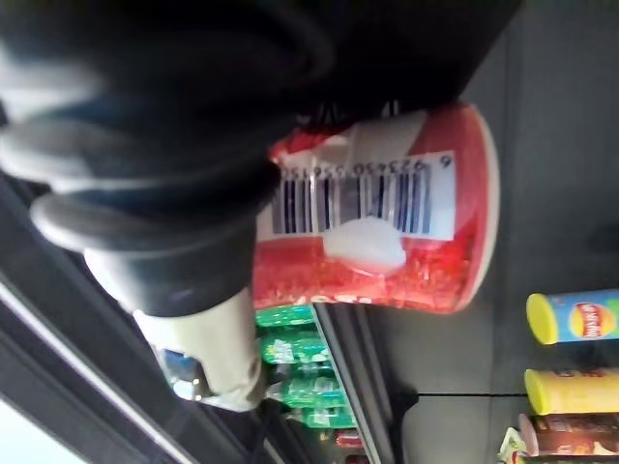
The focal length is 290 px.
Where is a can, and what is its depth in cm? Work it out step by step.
Location: (583, 316)
Edge pixels: (572, 292), (575, 341)
Apparent span = √((575 - 572)² + (341 - 292)²) = 49 px
Real span ≈ 5.5 cm
Distance from the camera = focal length × real span / apparent span = 290 × 5.5 / 49 = 32.6 cm
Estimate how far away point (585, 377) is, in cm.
39.7
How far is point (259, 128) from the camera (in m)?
0.06
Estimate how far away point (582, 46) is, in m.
0.35
